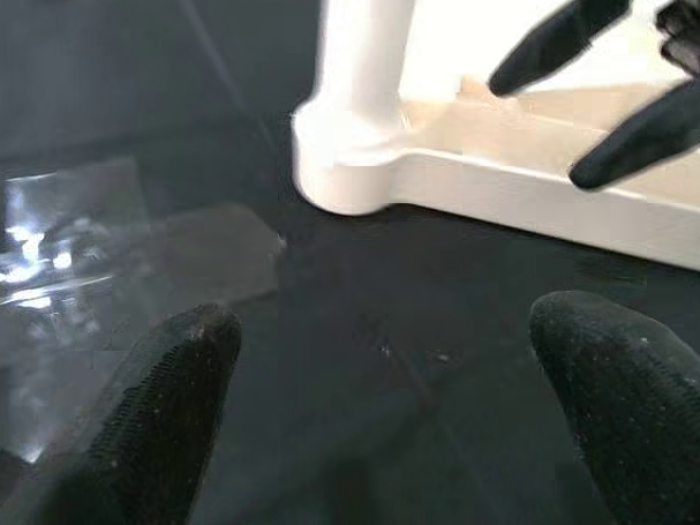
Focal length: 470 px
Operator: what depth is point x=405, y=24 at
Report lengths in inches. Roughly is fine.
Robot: About 8 in.
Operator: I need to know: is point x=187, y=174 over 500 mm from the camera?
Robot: no
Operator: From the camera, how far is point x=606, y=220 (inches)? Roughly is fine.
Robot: About 10 in from the camera.
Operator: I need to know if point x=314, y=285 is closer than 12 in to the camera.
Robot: yes
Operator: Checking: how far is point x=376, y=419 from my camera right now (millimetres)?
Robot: Close to 192 mm.
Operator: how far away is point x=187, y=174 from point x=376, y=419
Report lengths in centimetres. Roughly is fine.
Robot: Around 17 cm, point to point.
